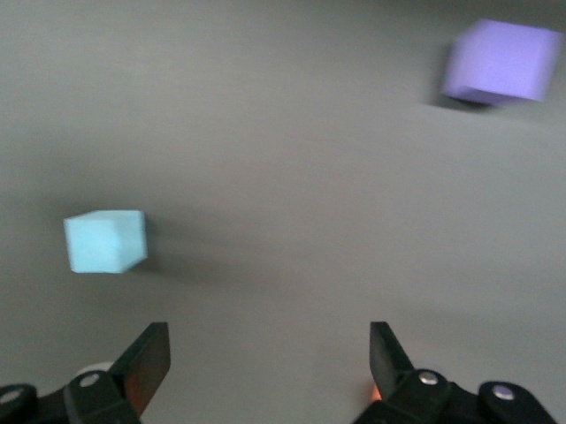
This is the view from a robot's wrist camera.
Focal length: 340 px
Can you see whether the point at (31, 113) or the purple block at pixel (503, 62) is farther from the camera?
point at (31, 113)
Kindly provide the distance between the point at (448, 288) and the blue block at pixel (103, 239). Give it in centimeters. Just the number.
40.3
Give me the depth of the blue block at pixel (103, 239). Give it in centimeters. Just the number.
35.9
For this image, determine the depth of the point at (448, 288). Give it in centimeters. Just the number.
41.9
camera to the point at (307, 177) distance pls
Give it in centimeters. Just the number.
40.6
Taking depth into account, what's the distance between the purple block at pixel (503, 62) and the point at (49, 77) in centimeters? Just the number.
49.6
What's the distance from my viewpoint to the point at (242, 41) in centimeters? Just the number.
38.2
